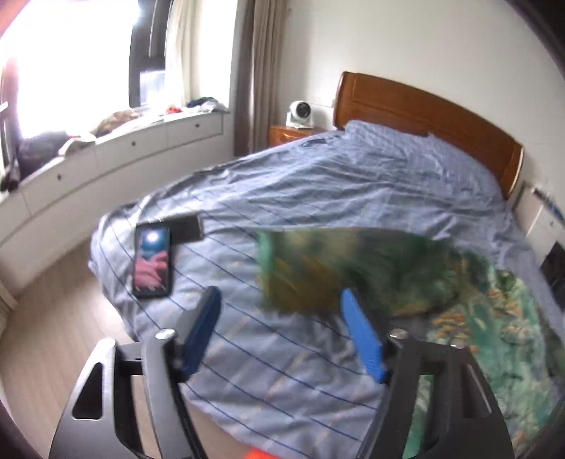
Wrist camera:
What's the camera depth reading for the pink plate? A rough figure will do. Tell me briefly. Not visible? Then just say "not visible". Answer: not visible
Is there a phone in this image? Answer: Yes
